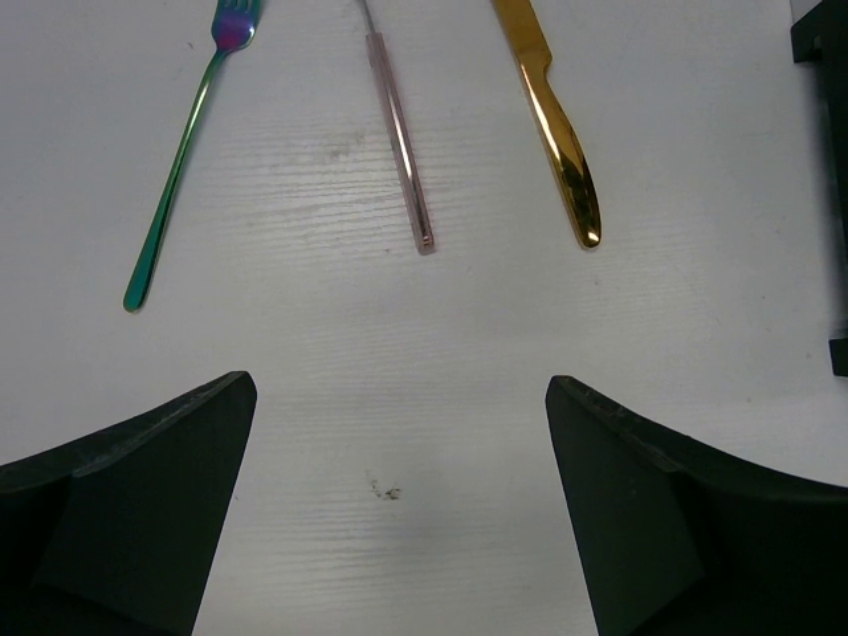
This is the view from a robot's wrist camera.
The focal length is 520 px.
- What forward advance puts the fingertips level with the gold knife? (Unit: inches)
- about 5.6 inches
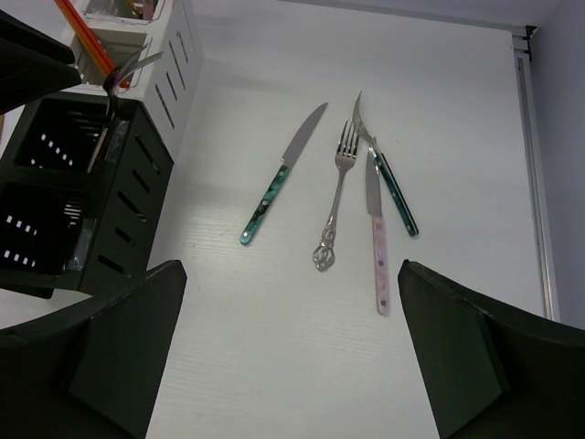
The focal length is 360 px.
- What forward advance puts the fingertips level with the silver fork at (x=324, y=256)? (Unit: inches)
- about 6.5 inches
